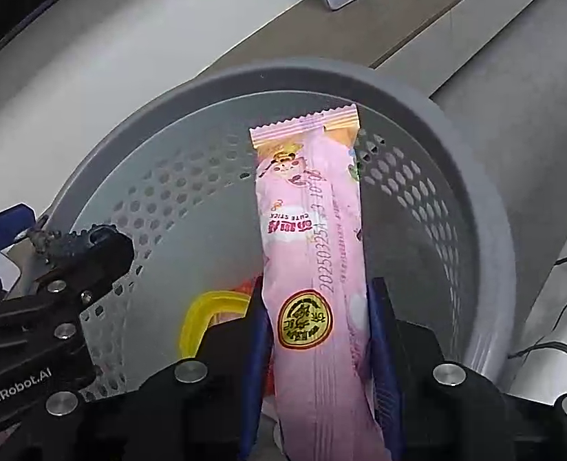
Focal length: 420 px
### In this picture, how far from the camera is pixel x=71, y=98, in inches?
approximately 27.5 inches

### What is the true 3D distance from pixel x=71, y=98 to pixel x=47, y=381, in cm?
approximately 73.9 centimeters

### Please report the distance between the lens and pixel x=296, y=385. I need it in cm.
approximately 9.4 centimeters

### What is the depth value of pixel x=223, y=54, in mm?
approximately 840 millimeters

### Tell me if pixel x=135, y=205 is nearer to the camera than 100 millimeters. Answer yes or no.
no

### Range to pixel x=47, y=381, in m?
approximately 0.105 meters

